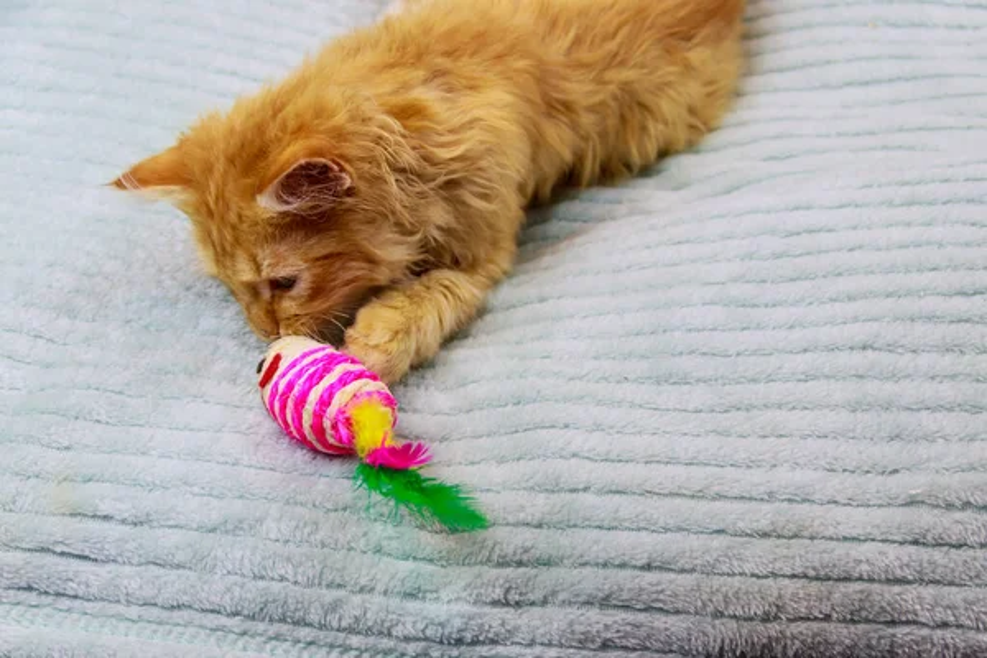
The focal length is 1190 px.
[request] Find the depth of the green feather.
[reply] 45 cm
[request] How long is the green feather, measured along its longest visible side?
[reply] 5 cm
[request] Confirm or deny: the green feather is wider than 3 cm. Reply YES or NO.
[reply] NO
